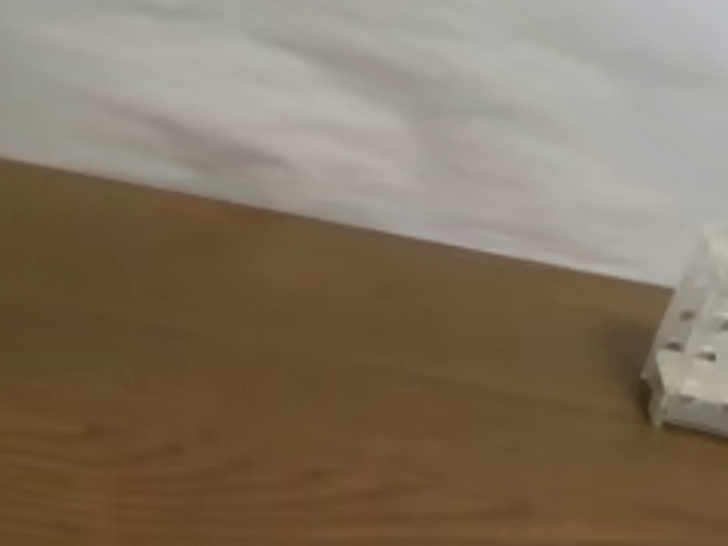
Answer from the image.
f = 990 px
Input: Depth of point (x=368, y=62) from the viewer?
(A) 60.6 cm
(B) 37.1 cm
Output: (A)
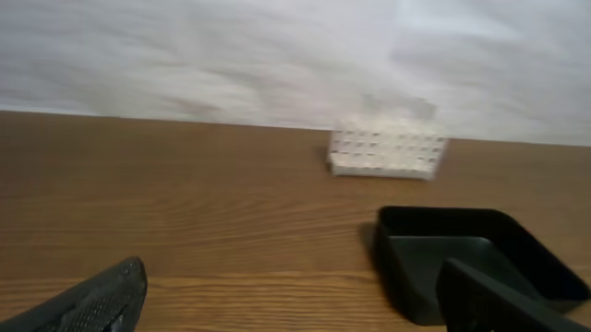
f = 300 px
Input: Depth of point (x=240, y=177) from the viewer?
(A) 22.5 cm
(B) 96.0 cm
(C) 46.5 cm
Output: (C)
